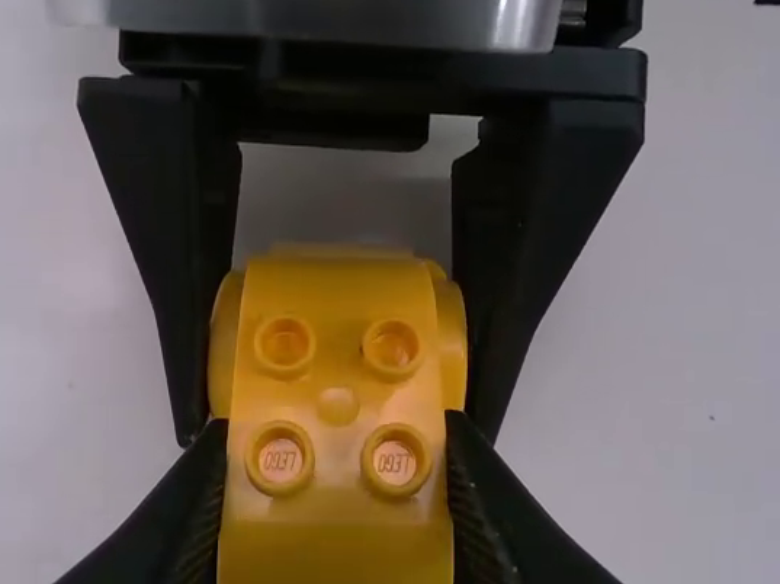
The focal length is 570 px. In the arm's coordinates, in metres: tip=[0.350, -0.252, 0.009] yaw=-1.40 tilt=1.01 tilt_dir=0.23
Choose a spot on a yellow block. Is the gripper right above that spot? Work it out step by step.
Yellow block: at (340, 408)
Going straight down, the gripper lands at: (334, 449)
Error right in the picture ≈ 0.002 m
Error up in the picture ≈ 0.004 m
Picture right, in the arm's axes = (cos(yaw), sin(yaw)) = (cos(-1.40), sin(-1.40)) = (0.170, -0.985)
Picture up, in the arm's axes = (-sin(yaw), cos(yaw)) = (0.985, 0.170)
Move = error right × picture right + error up × picture up = 0.002 × (0.170, -0.985) + 0.004 × (0.985, 0.170) = (0.004, -0.001) m
Target = tip + move = (0.350, -0.252) + (0.004, -0.001) = (0.354, -0.253) m
Distance to move = √(0.004² + (-0.001)²) = 0.004 m
Lined up (within 0.02 m)? 0.004 < 0.02, so yes
